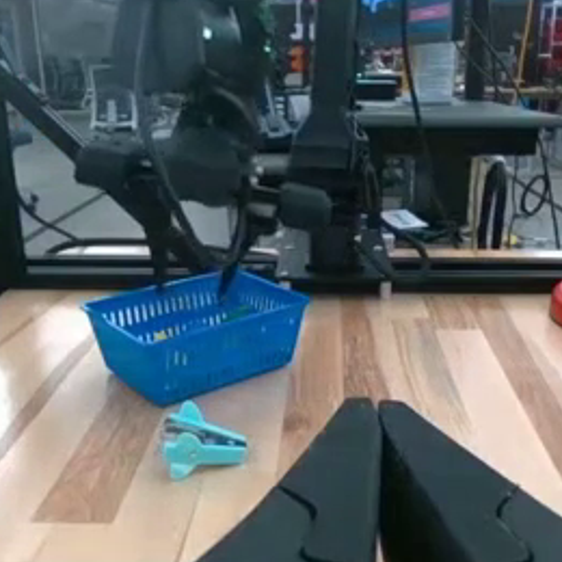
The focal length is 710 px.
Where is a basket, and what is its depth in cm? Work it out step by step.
Pixel: (186, 344)
Endpoints: (105, 359), (303, 306)
Apparent size = sqrt((303 - 105)^2 + (359 - 306)^2) = 205 px
Actual size ≈ 15.7 cm
Distance = focal length * actual size / apparent size = 710 * 15.7 / 205 = 54.4 cm
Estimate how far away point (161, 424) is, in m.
0.489
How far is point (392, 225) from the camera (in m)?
0.820
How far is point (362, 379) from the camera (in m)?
0.557
